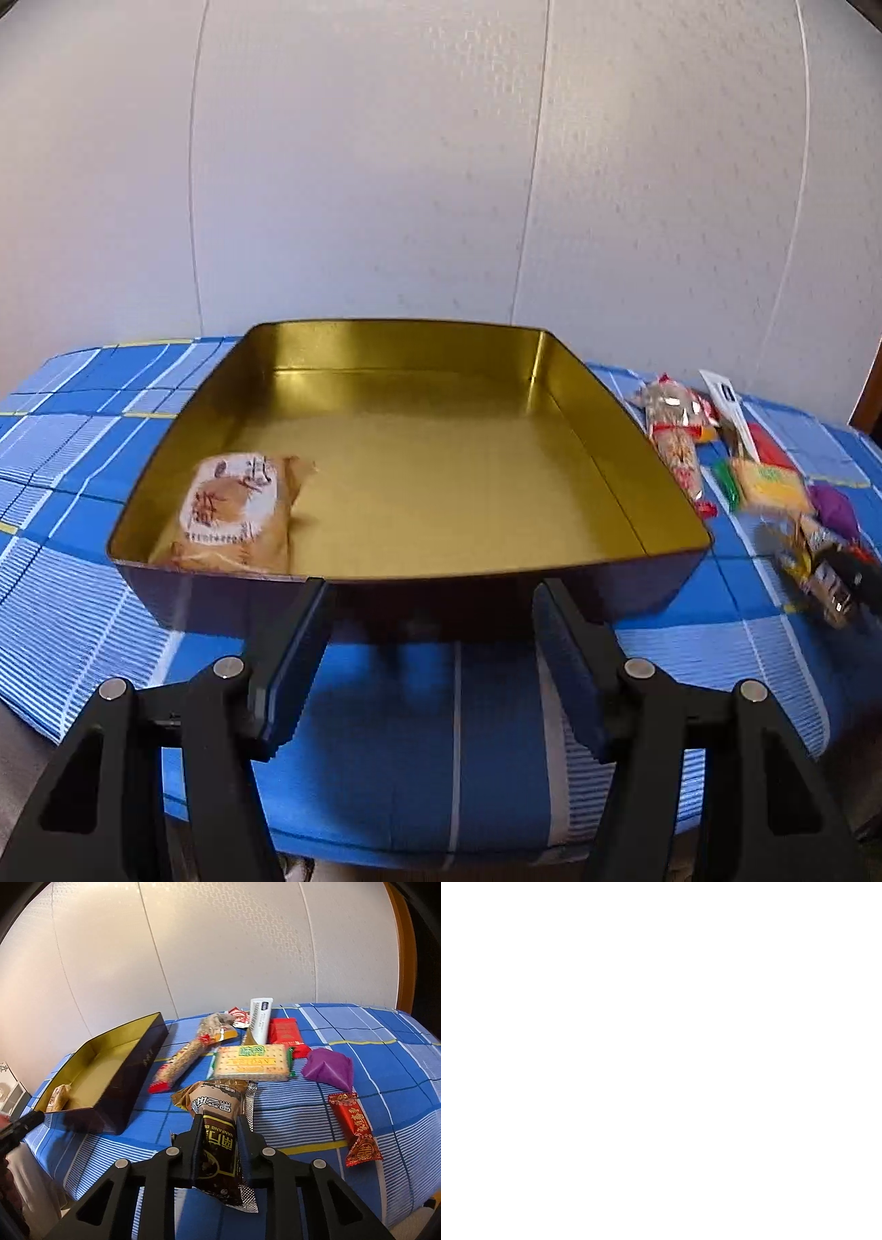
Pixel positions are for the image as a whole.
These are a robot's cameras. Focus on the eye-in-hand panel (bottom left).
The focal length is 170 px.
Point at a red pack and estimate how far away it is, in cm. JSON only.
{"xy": [284, 1032], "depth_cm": 23.6}
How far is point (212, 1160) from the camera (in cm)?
8.7
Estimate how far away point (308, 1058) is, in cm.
18.4
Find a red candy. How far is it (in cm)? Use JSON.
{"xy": [355, 1130], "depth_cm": 9.9}
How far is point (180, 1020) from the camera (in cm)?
39.5
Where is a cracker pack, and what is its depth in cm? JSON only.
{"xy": [252, 1062], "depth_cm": 19.1}
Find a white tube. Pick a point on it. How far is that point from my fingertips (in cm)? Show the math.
Where the fingertips would meet: pixel (220, 1120), depth ≈ 12.9 cm
White tube: pixel (261, 1019), depth ≈ 26.6 cm
Ahead = object depth - fingertip depth = 26.6 - 12.9 = 13.7 cm
Right of the fingertips ≈ 6.8 cm
Down from the fingertips ≈ -12.5 cm
Straight-line distance = √(ahead² + right² + down²) = √(13.7² + 6.8² + (-12.5)²) = 19.8 cm
